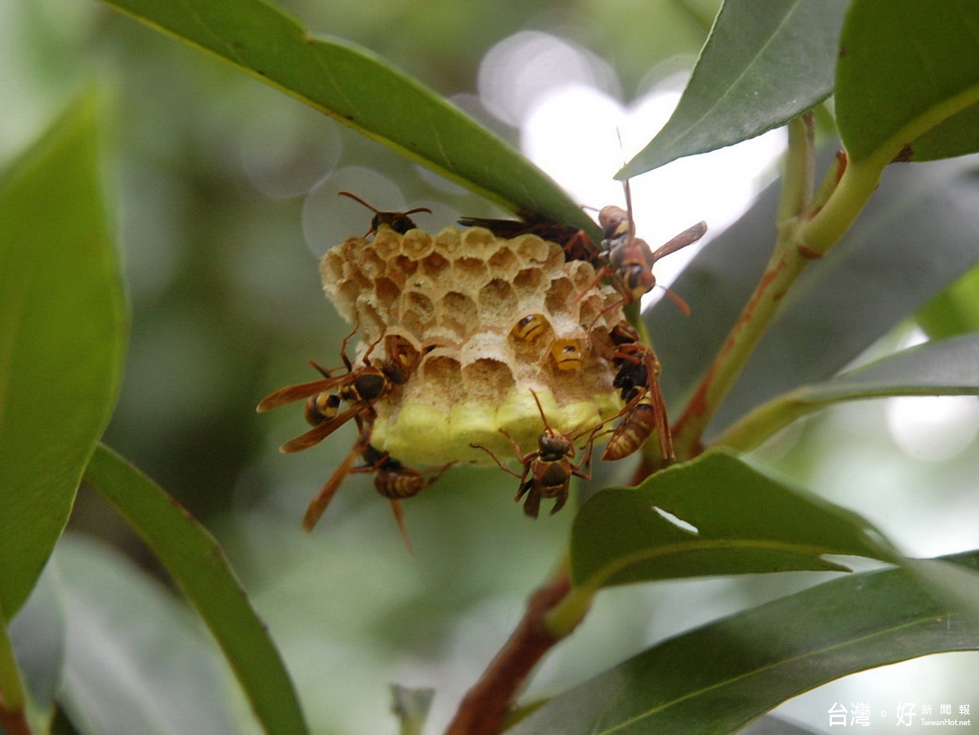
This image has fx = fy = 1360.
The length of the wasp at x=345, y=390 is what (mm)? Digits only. 19
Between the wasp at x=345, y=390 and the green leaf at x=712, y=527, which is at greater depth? wasp
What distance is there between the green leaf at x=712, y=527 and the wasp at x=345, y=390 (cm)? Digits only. 4.5
